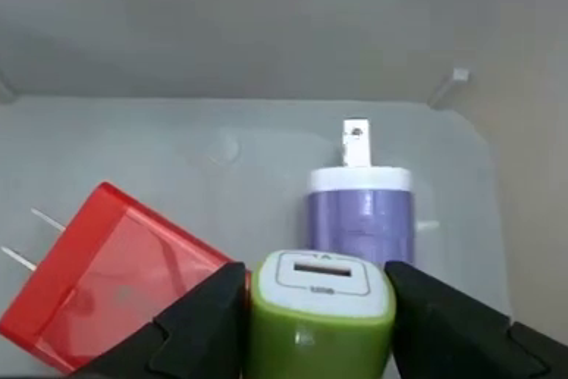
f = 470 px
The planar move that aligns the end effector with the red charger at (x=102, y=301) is 0.050 m to the left and 0.006 m down.
